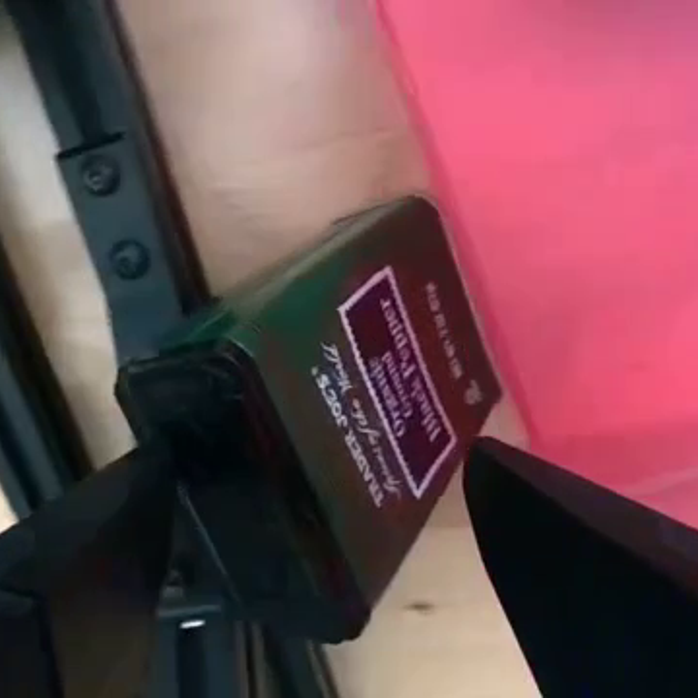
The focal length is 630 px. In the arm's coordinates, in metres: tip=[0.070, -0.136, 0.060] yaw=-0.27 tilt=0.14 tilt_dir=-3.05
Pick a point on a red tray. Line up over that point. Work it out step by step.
Red tray: pixel (640, 214)
Where the gripper would land: (315, 464)
Gap right in the picture ≈ 0.076 m
Gap up in the picture ≈ 0.032 m
Picture right, in the arm's axes = (cos(yaw), sin(yaw)) = (cos(-0.27), sin(-0.27)) = (0.964, -0.267)
Picture up, in the arm's axes = (-sin(yaw), cos(yaw)) = (0.267, 0.964)
Move = gap right × picture right + gap up × picture up = 0.076 × (0.964, -0.267) + 0.032 × (0.267, 0.964) = (0.082, 0.011) m
Target = tip + move = (0.070, -0.136) + (0.082, 0.011) = (0.152, -0.125) m
Distance to move = √(0.082² + 0.011²) = 0.083 m
Already lined up (within 0.02 m)? 0.083 ≥ 0.02, so no
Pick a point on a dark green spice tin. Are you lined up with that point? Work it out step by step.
Dark green spice tin: pixel (359, 437)
Where the gripper would land: (315, 464)
Gap right in the picture ≈ 0.007 m
Gap up in the picture ≈ 0.003 m
Picture right, in the arm's axes = (cos(yaw), sin(yaw)) = (cos(-0.27), sin(-0.27)) = (0.964, -0.267)
Picture up, in the arm's axes = (-sin(yaw), cos(yaw)) = (0.267, 0.964)
Move = gap right × picture right + gap up × picture up = 0.007 × (0.964, -0.267) + 0.003 × (0.267, 0.964) = (0.008, 0.001) m
Target = tip + move = (0.070, -0.136) + (0.008, 0.001) = (0.078, -0.135) m
Distance to move = √(0.008² + 0.001²) = 0.008 m
Lined up (within 0.02 m)? 0.008 < 0.02, so yes
